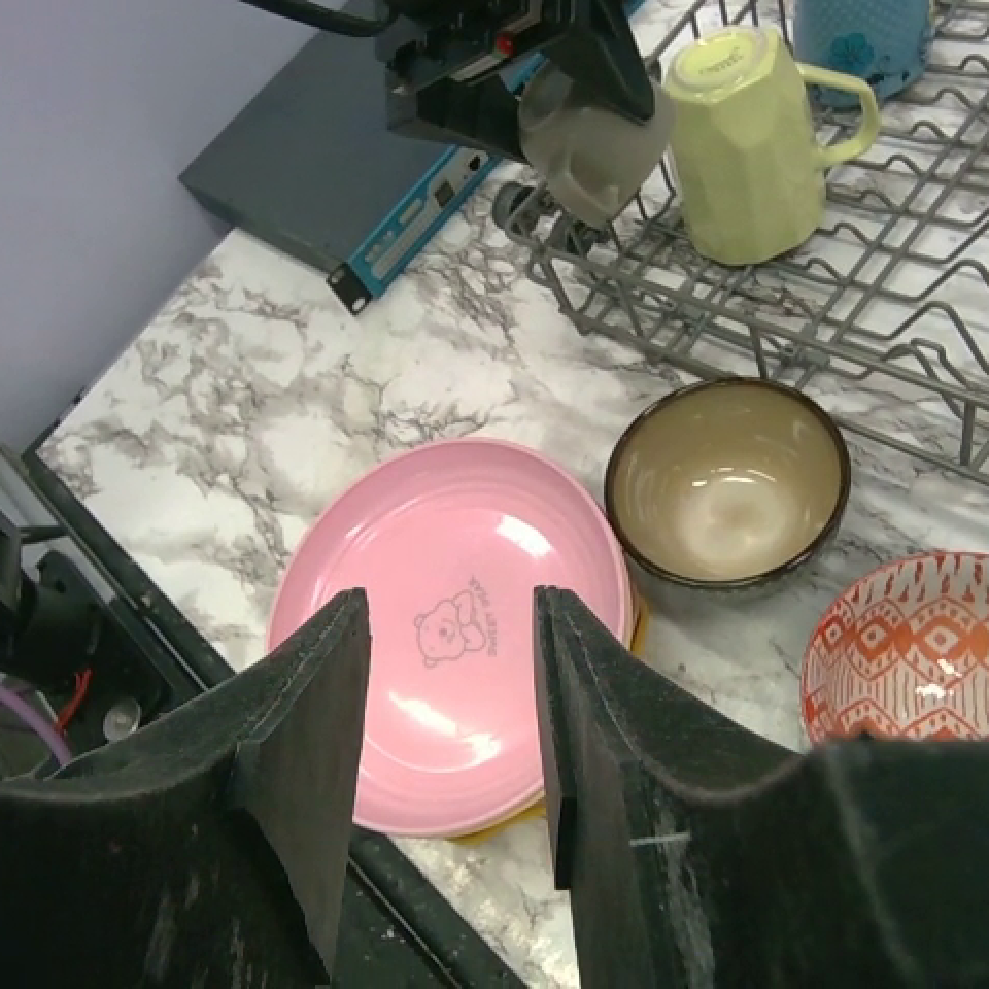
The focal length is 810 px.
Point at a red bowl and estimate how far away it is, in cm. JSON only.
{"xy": [944, 643], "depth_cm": 34.7}
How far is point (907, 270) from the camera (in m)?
0.455
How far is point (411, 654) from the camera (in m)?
0.420
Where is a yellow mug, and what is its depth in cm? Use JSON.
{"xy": [753, 163], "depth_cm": 43.1}
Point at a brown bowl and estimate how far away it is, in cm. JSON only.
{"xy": [730, 474], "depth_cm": 42.6}
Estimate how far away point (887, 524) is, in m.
0.396
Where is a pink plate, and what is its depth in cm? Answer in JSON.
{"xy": [454, 526], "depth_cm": 43.6}
